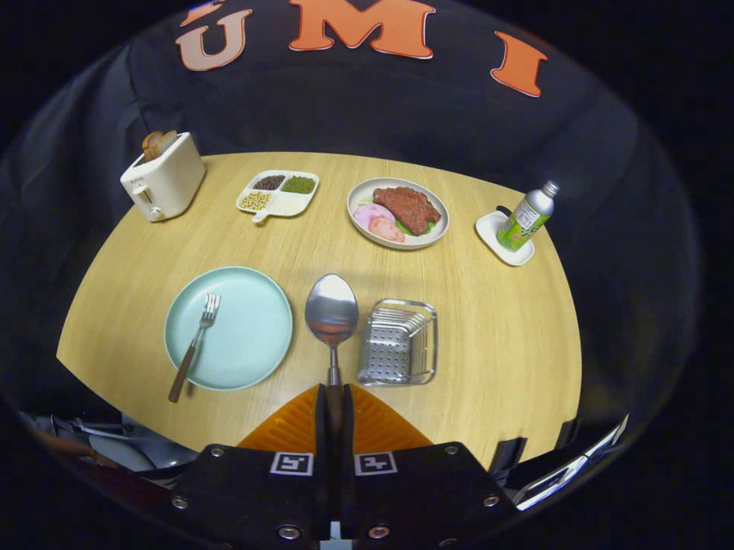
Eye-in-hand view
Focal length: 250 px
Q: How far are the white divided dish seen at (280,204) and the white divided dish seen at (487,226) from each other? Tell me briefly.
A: About 42.6 centimeters.
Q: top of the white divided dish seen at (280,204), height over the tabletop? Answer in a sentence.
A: Its top is 1.7 centimeters up.
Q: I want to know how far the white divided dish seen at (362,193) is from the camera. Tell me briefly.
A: Close to 47.2 centimeters.
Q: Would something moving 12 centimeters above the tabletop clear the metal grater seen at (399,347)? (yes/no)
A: yes
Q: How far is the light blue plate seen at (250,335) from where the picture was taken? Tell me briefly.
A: Maybe 33.0 centimeters.
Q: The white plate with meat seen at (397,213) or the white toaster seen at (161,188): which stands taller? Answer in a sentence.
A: It's the white toaster.
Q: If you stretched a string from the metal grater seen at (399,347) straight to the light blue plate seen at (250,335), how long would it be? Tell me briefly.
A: Looks like 20.4 centimeters.
